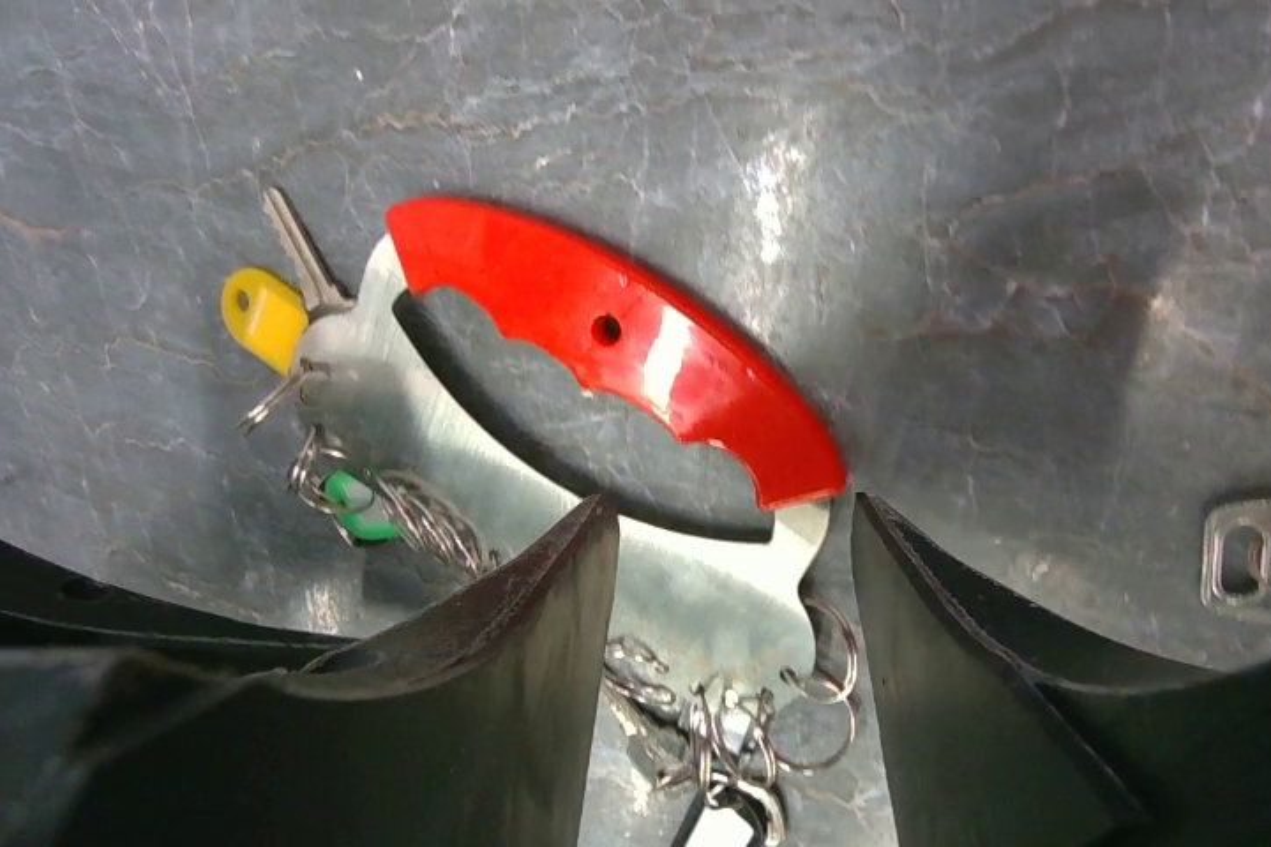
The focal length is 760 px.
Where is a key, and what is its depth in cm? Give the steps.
Position in the image: (323, 295)
Opposite edges: (263, 199), (331, 311)
Span in the image = sqrt((331 - 263)^2 + (311 - 199)^2) = 131 px
Actual span ≈ 3.2 cm
Distance = focal length * actual span / span in the image = 760 * 3.2 / 131 = 18.6 cm
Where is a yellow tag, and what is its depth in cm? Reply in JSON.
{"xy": [265, 318], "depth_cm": 20.1}
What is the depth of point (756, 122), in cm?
14.2
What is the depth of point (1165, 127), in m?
0.120
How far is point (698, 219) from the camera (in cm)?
15.3
